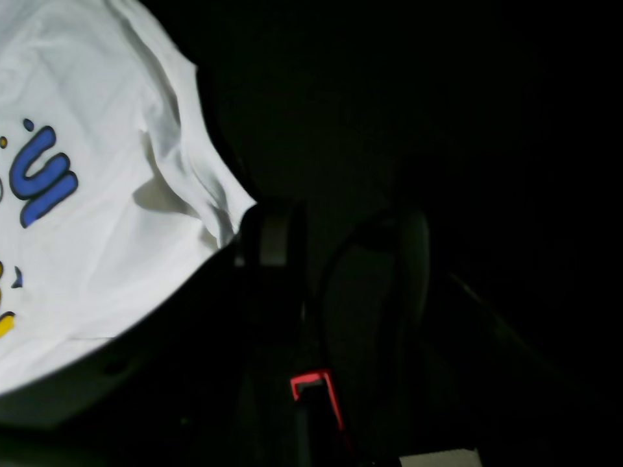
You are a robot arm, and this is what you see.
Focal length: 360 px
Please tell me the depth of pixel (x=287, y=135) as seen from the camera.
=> ~244 millimeters
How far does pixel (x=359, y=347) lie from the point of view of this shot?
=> ~228 millimeters
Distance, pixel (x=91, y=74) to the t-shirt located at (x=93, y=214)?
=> ~115 millimeters
